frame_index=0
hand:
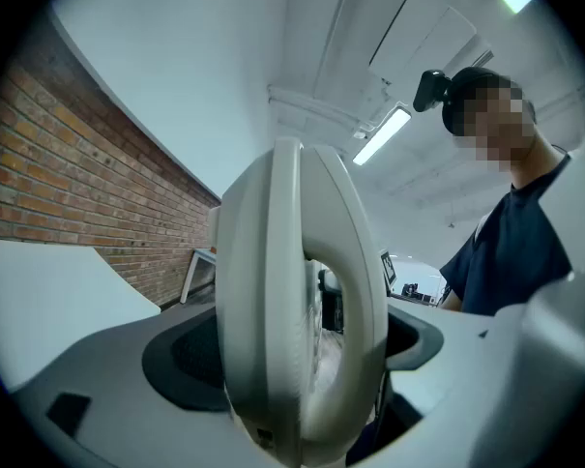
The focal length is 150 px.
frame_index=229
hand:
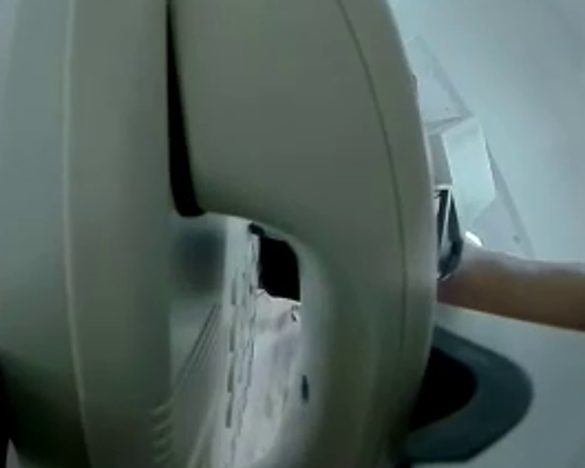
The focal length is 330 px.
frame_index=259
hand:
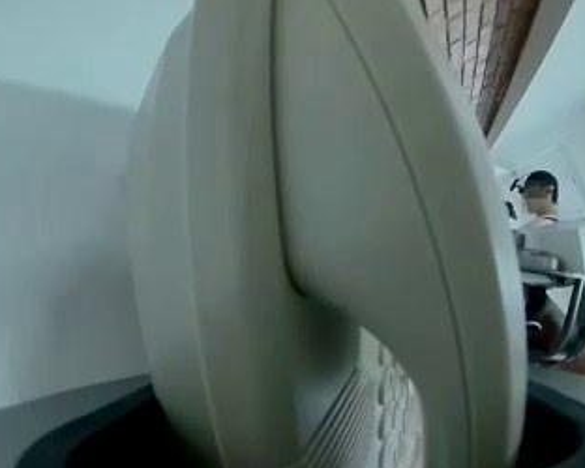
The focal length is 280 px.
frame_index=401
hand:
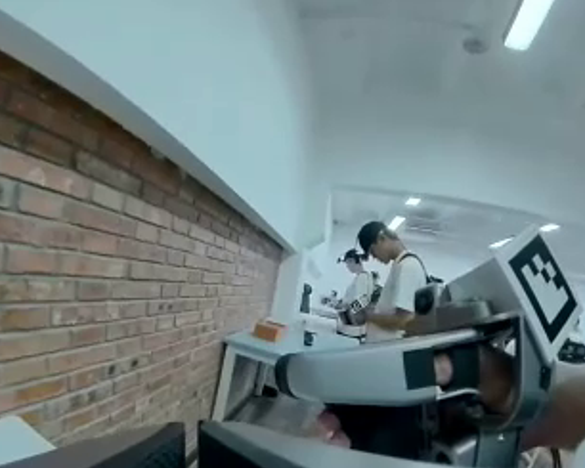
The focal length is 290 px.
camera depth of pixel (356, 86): 294cm
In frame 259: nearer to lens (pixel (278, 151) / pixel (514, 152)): pixel (278, 151)
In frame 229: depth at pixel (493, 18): 230cm
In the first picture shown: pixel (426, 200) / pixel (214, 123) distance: 434cm
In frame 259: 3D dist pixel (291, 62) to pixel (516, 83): 144cm
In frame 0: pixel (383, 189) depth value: 322cm
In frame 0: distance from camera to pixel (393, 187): 295cm
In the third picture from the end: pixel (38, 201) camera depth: 5cm
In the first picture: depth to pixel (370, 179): 307cm
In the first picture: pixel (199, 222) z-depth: 154cm
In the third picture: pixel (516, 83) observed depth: 92cm
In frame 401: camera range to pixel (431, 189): 276cm
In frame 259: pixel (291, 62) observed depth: 6cm
